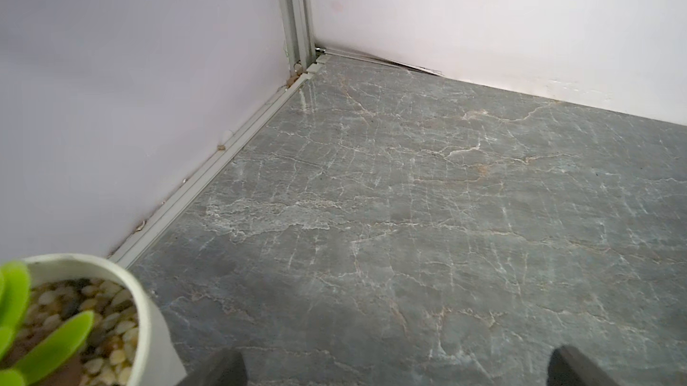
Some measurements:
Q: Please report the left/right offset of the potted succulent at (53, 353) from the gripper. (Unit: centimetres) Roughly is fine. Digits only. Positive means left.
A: +10
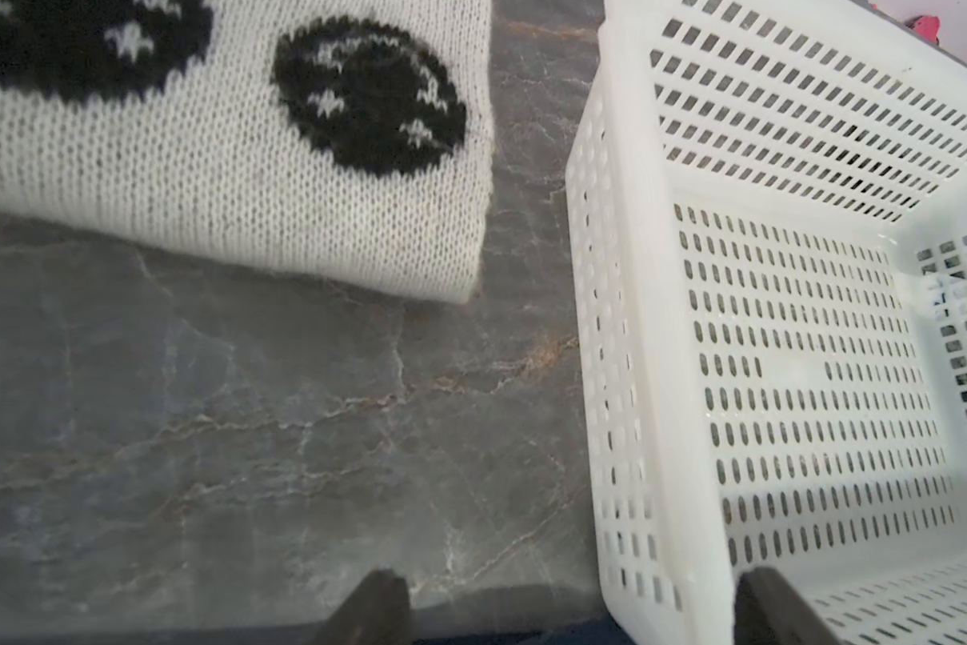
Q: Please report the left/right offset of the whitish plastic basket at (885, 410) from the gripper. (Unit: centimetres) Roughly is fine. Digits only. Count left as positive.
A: -19
